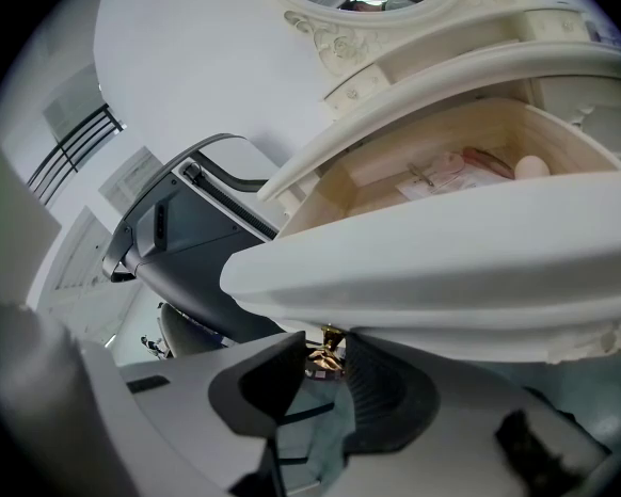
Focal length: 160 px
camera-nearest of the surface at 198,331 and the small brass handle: the small brass handle
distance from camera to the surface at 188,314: 422 millimetres
